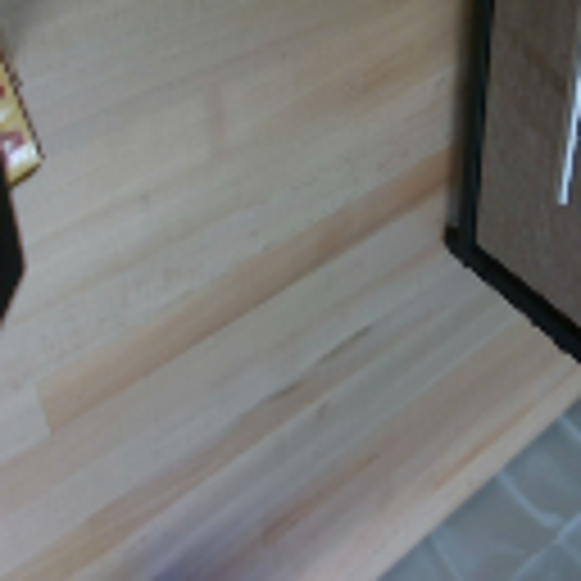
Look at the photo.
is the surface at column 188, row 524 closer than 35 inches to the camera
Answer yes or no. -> Yes
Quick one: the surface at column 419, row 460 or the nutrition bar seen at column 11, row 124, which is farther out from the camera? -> The surface at column 419, row 460
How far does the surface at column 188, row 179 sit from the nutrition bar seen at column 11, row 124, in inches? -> 6.7 inches
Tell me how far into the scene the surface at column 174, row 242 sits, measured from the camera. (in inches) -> 16.0 inches
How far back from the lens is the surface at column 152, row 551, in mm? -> 482 millimetres
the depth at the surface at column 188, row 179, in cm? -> 39.7 centimetres
